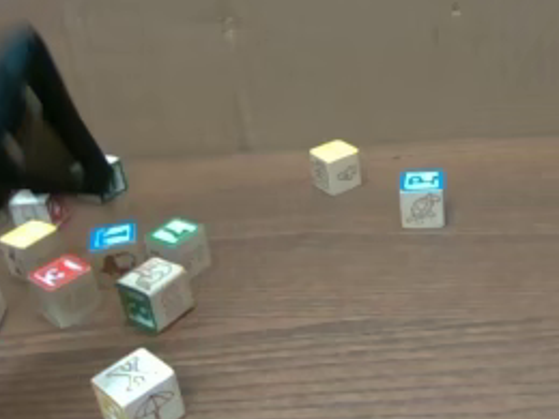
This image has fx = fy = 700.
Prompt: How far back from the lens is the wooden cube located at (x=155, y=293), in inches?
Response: approx. 16.0 inches

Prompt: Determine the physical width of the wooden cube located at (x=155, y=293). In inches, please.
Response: approx. 1.8 inches

